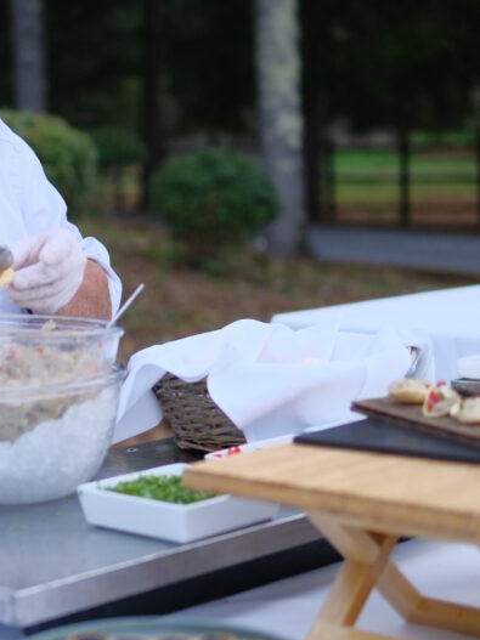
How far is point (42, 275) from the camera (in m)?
1.50
